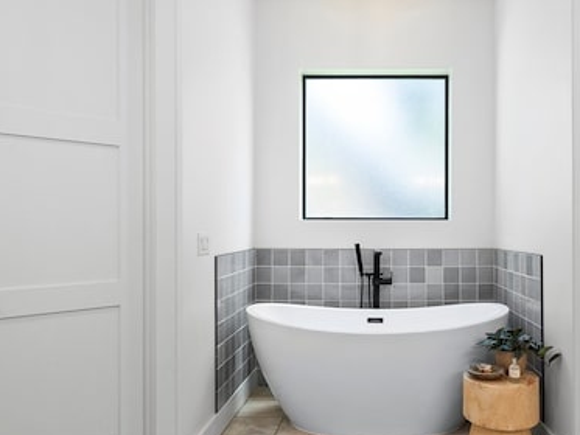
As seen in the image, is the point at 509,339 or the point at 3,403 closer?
the point at 3,403

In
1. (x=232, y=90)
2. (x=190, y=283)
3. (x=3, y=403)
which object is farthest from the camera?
(x=232, y=90)

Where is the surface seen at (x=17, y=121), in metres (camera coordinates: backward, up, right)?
(-2.15, 0.34, -0.95)

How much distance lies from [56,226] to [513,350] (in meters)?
2.05

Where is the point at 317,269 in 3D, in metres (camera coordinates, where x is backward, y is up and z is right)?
(-3.79, -0.34, 0.19)

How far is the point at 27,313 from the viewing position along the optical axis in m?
2.21

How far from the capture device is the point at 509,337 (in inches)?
105

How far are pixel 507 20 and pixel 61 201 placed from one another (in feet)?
8.57

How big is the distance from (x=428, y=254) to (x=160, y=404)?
1.95 meters

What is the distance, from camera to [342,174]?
390 centimetres

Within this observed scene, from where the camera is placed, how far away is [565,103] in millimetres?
2325

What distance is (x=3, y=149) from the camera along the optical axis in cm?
213

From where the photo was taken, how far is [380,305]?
3698 millimetres

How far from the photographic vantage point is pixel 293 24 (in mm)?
3771

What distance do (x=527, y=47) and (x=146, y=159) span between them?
1.99 meters

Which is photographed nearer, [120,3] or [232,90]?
[120,3]

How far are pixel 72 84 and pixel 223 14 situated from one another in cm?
109

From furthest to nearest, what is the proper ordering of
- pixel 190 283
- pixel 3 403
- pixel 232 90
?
1. pixel 232 90
2. pixel 190 283
3. pixel 3 403

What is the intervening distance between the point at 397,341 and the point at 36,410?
4.92ft

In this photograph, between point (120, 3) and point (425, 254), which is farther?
point (425, 254)

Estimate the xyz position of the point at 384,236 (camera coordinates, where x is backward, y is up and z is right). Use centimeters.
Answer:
(-375, -13, 64)

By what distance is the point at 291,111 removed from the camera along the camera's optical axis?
150 inches

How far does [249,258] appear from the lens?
3.69 m
